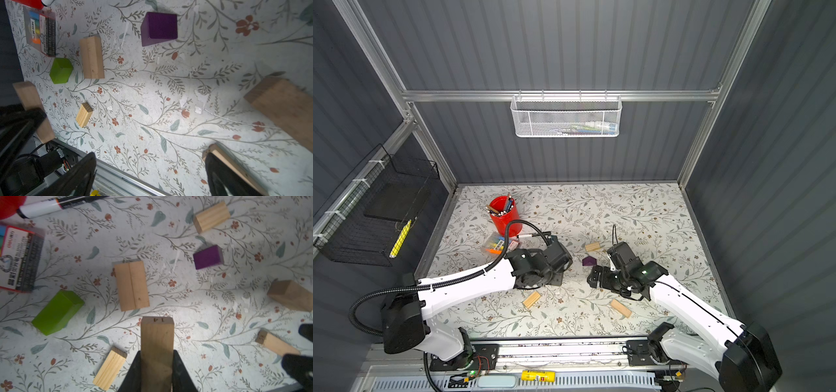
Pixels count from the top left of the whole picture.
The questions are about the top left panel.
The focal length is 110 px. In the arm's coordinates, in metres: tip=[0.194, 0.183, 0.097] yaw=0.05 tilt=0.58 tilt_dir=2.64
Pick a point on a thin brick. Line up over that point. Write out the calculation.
Thin brick: pixel (225, 157)
Going straight down, the gripper lands at: (177, 120)
Offset right in the image ≈ 0.064 m
Offset up in the image ≈ -0.030 m
Image right, in the arm's axes = (cos(yaw), sin(yaw)) = (cos(0.05), sin(0.05)) = (0.999, 0.050)
Image up, in the arm's axes = (-sin(yaw), cos(yaw)) = (-0.050, 0.999)
Move = offset right × image right + offset up × image up = 0.064 × (0.999, 0.050) + (-0.030) × (-0.050, 0.999) = (0.065, -0.027) m
Goal = tip + move = (0.194, 0.183) + (0.065, -0.027) = (0.259, 0.156) m
Distance to move = √(0.065² + (-0.027)²) = 0.070 m
Lined up before moving (within 0.02 m)? 0.070 ≥ 0.02, so no
